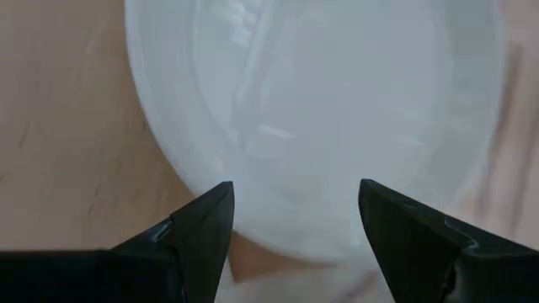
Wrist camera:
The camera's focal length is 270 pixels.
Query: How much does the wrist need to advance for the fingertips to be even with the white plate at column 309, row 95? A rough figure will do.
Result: Roughly 7 cm.
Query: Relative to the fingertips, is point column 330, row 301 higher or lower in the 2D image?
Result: Lower.
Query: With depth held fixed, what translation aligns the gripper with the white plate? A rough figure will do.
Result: 1 cm right, 3 cm up.
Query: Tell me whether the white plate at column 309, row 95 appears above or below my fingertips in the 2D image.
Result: Above.
